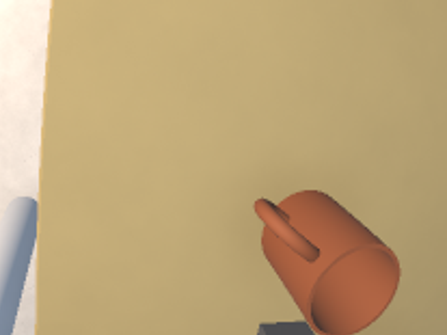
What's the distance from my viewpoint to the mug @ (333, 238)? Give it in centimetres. That's 23.7 cm.
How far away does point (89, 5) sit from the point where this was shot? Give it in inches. It's 8.6 in away.
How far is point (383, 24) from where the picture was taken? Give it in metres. About 0.276 m from the camera.
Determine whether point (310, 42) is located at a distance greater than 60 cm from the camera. no
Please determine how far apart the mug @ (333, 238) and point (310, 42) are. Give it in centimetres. ~12.5 cm
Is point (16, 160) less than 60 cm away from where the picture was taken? no
